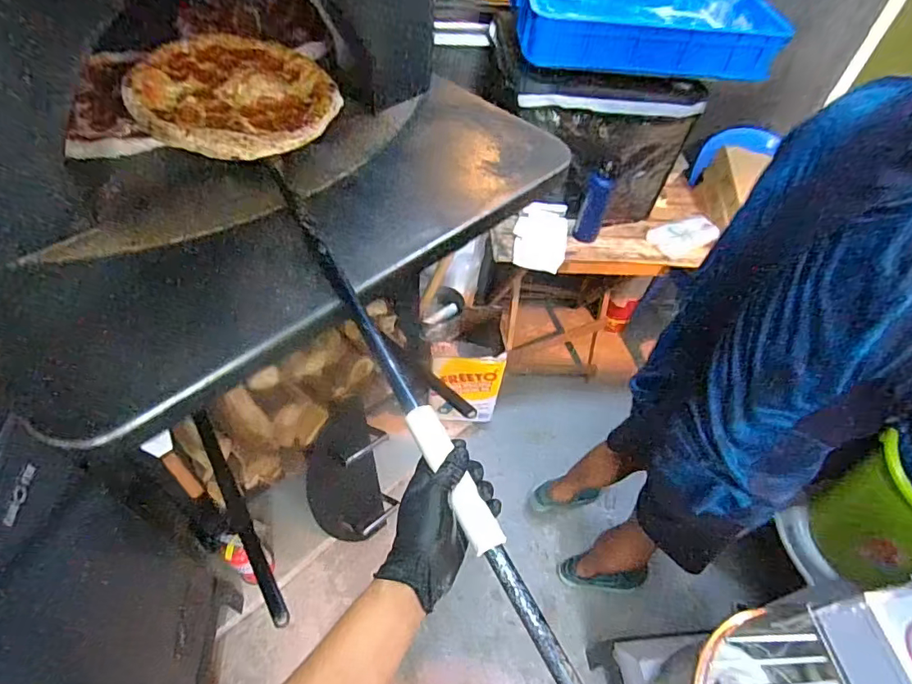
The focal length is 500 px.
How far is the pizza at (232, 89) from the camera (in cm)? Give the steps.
Endpoints: (123, 77), (334, 118)
Real size ≈ 30.9 cm
Apparent size = √((334 - 123)² + (118 - 77)²) = 215 px
Depth = focal length · real size / apparent size = 500 · 30.9 / 215 = 71.9 cm
